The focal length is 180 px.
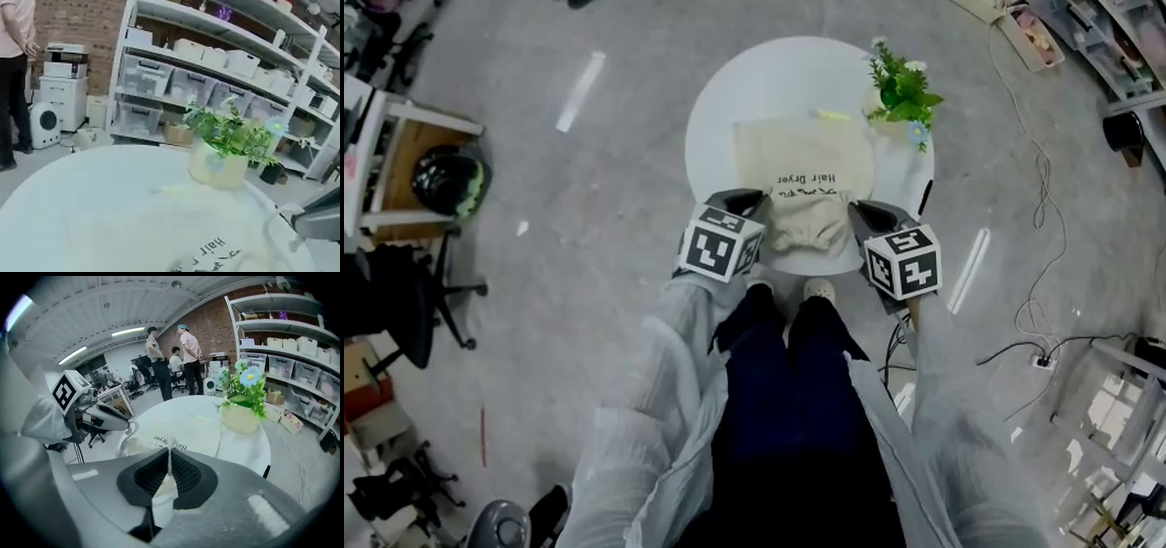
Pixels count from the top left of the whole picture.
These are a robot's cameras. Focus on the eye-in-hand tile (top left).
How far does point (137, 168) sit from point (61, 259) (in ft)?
0.736

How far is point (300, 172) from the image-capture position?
2.488 meters

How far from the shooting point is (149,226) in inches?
8.71

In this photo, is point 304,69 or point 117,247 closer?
point 117,247

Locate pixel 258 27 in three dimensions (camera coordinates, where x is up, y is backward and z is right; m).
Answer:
(1.457, -2.117, 1.079)

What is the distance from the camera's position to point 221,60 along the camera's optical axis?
1773 mm

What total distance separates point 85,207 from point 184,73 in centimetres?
159.1

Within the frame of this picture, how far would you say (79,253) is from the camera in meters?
0.162

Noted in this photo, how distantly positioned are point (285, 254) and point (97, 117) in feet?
6.643

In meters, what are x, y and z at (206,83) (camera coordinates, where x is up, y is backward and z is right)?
(0.500, -1.707, 0.327)

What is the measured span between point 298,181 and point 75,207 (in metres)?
2.904

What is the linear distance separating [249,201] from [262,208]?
32mm

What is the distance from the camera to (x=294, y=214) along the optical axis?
16.1 cm

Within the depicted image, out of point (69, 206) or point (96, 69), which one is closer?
point (69, 206)

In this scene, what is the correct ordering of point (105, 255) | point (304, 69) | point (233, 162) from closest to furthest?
point (105, 255) → point (233, 162) → point (304, 69)

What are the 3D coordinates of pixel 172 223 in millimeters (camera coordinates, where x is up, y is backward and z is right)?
(-122, -234, 2)

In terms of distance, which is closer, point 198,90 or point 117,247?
point 117,247

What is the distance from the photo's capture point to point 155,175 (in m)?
0.347

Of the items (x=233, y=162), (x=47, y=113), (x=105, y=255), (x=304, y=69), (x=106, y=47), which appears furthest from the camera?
(x=106, y=47)

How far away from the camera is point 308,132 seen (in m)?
2.272

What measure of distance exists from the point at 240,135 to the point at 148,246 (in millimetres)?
256

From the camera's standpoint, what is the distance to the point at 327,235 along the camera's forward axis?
4.75 inches

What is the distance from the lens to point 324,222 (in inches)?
4.94
